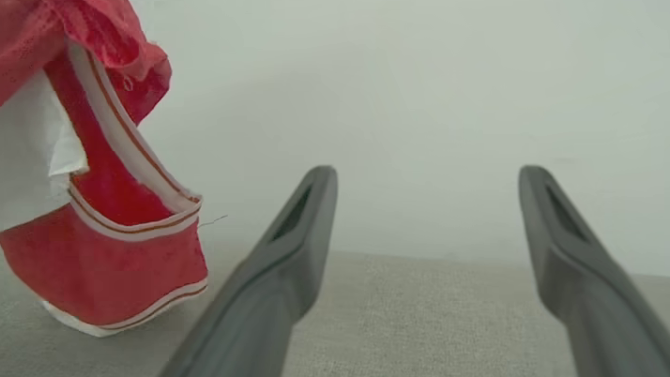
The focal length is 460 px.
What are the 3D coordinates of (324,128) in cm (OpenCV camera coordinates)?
(-1.4, -8.4, 64.0)

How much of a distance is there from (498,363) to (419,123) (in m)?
0.353

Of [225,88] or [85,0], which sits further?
[225,88]

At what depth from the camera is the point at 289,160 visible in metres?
0.668

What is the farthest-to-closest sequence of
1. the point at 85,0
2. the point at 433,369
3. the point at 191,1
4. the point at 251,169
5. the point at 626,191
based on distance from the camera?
the point at 251,169
the point at 191,1
the point at 626,191
the point at 433,369
the point at 85,0

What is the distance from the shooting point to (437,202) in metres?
0.637

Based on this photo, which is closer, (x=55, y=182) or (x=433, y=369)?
(x=55, y=182)

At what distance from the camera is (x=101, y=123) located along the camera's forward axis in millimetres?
267

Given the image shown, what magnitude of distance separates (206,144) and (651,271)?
670 millimetres

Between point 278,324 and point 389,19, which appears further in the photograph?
point 389,19

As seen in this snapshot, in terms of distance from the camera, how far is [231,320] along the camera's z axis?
0.255ft

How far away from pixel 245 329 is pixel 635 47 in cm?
61.5

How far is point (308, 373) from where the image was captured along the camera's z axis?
33.1 centimetres

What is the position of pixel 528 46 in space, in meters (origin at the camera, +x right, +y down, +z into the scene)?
(0.245, -0.182, 0.538)

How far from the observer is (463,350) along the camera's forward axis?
1.120 ft

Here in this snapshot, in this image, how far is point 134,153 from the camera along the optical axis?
28.1cm

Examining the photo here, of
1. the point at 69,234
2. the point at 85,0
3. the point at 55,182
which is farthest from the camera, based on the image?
the point at 69,234

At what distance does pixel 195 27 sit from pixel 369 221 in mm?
355

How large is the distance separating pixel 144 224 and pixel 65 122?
77 millimetres

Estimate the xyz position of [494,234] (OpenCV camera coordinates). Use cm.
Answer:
(22.8, 6.8, 63.5)

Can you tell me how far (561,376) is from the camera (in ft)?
1.024

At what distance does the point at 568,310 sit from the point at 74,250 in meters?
0.296

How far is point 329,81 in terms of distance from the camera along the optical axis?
61.5cm
